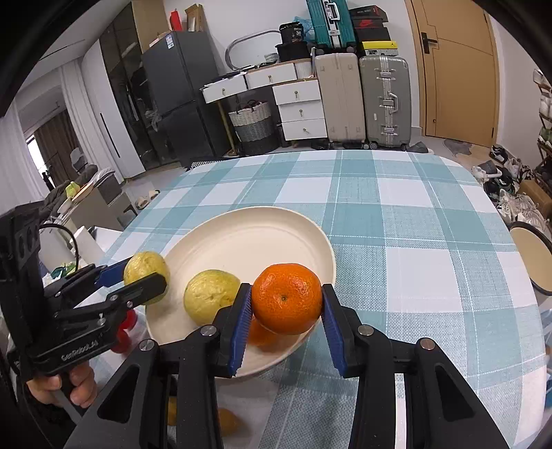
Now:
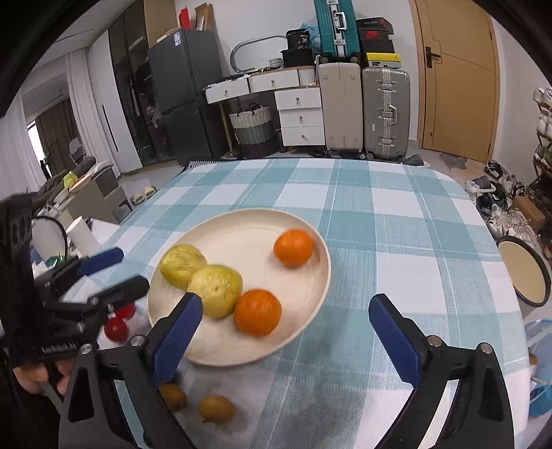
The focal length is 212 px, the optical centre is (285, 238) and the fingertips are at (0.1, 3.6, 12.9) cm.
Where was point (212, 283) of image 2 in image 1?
[207, 290]
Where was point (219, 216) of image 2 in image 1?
[218, 216]
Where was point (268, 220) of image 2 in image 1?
[268, 218]
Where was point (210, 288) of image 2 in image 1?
[205, 296]
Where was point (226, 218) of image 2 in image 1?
[224, 218]
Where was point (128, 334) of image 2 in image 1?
[131, 345]
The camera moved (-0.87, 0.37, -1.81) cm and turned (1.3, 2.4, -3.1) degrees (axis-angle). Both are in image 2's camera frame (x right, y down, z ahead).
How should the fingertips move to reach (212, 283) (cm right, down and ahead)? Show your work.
Match in image 1: (207, 290)
Lens distortion: small
Corrected for the turn = (207, 290) rotated by (-1.3, -2.4, 3.1) degrees = (193, 291)
Shift in x = 193 - 212 = -19 px
Pixels from centre = 193 - 285 = -92 px
Depth = (focal length * move right - pixels from centre * move ahead) / shift = (212 * (-0.87) - (-92) * (-1.81)) / (-19) = (-184.44 - 166.52) / (-19) = -350.96 / (-19) = 18.5 cm
Right of the camera ~ -6.8 cm
Down from the camera ~ 4.1 cm
Offset = (right, down, depth) - fingertips = (-6.8, 4.1, 18.5) - (0.1, 3.6, 12.9) = (-6.9, 0.5, 5.6) cm
Between the fingers? no
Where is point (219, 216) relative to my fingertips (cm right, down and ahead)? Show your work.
Match in image 1: (218, 216)
Lens distortion: too large to triangulate
Depth by eye ~ 30.0 cm
Right of the camera ~ -9.8 cm
Down from the camera ~ -3.3 cm
Offset = (right, down, depth) - fingertips = (-9.8, -3.3, 30.0) - (0.1, 3.6, 12.9) = (-9.9, -6.9, 17.1) cm
Between the fingers? no
